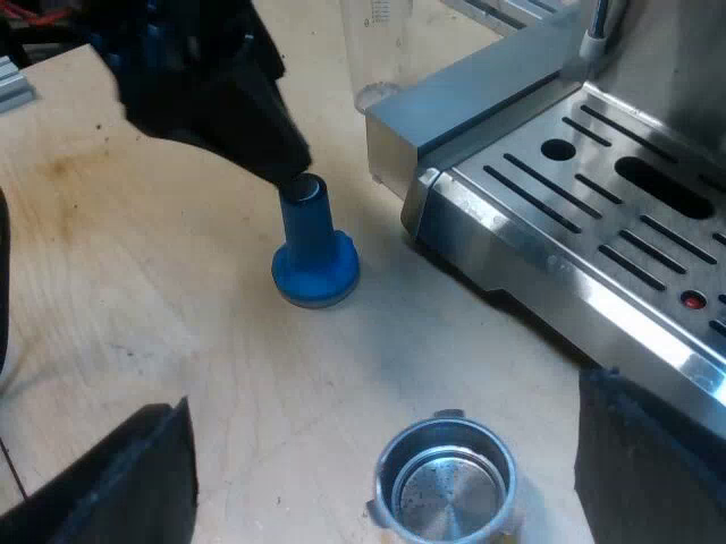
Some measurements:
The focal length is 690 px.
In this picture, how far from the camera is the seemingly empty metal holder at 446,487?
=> About 30 centimeters from the camera.
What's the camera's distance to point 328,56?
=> I'd say 56 centimeters.
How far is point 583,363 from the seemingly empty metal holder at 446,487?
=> Best guess: 11 centimeters.
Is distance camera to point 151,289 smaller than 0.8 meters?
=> Yes
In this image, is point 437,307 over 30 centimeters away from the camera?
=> Yes
